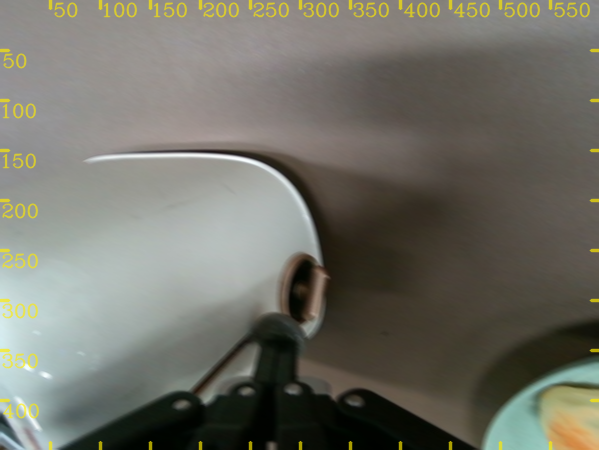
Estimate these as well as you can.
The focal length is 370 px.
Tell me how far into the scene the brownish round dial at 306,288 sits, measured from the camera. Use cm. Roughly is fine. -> ~20 centimeters.
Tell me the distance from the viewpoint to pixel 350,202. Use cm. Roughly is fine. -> ~21 centimeters.
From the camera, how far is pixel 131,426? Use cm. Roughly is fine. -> ~9 centimeters.
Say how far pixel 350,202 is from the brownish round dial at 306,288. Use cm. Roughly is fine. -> ~5 centimeters.
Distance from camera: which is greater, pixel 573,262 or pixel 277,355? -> Pixel 573,262.
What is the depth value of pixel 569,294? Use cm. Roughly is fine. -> ~17 centimeters.
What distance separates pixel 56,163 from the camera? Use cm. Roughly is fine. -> ~36 centimeters.
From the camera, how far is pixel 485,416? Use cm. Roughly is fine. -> ~22 centimeters.
